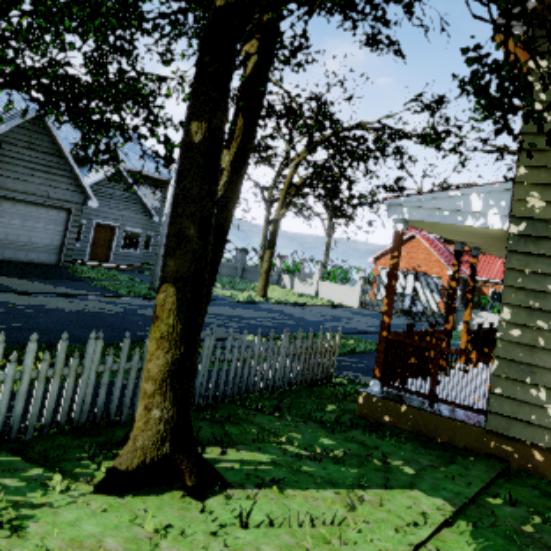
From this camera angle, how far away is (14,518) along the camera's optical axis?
15.6 feet

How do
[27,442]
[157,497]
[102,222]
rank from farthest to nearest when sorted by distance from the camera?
[102,222], [27,442], [157,497]

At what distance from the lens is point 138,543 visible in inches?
183

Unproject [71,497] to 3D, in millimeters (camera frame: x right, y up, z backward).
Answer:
(-1699, -1799, -5231)

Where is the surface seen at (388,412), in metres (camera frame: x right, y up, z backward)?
(1.75, -2.01, -8.99)

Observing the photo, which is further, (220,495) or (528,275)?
(528,275)

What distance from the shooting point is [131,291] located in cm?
2343

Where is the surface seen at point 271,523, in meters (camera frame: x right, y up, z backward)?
(-0.01, -2.03, -5.17)

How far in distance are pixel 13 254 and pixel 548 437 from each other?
68.9 feet

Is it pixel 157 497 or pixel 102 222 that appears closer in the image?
pixel 157 497

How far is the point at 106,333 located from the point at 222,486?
8977 mm

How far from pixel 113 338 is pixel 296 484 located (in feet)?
27.8

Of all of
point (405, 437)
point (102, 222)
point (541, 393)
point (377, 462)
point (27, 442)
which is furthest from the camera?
point (102, 222)

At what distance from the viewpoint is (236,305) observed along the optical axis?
2572 cm

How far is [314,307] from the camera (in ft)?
104

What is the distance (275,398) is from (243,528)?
188 inches

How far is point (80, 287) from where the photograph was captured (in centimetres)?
2201

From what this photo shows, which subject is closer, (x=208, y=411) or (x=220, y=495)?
(x=220, y=495)

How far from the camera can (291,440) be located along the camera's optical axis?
758 centimetres

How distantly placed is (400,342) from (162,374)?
4.65m

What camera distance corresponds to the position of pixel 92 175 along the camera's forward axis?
1238 inches

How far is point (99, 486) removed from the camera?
5.37 meters

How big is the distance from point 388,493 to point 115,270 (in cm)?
2695
